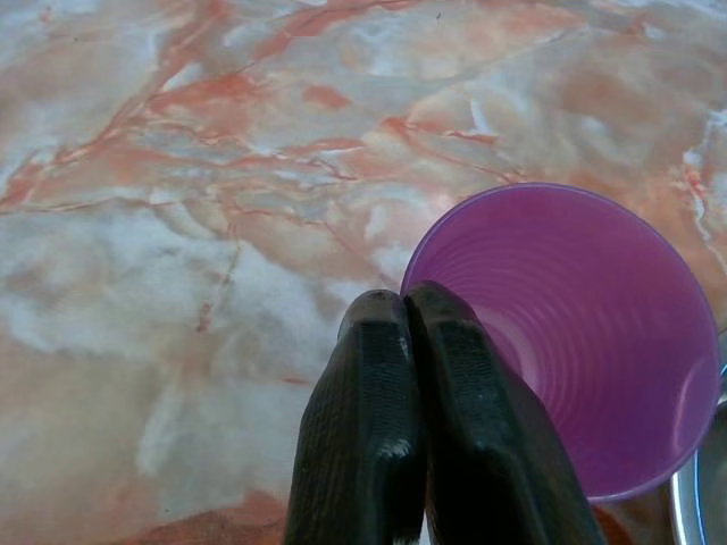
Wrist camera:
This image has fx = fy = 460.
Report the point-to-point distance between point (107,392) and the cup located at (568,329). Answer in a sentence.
The real-world distance between point (107,392) and the cup located at (568,329) is approximately 162 millimetres.
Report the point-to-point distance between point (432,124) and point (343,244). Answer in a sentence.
The real-world distance between point (432,124) and point (343,244) is approximately 98 millimetres.
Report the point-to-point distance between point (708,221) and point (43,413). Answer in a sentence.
The real-world distance between point (708,221) and point (43,413) is approximately 309 millimetres.
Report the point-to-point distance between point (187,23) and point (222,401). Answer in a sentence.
The real-world distance between point (187,23) and point (222,401) is approximately 246 millimetres.
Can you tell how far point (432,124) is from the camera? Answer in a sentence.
The estimated depth of point (432,124) from the camera is 256 millimetres.
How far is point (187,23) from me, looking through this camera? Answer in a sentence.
The scene depth at point (187,23) is 288 millimetres.
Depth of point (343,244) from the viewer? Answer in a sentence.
Along the camera's viewing axis, point (343,244) is 207 millimetres out.
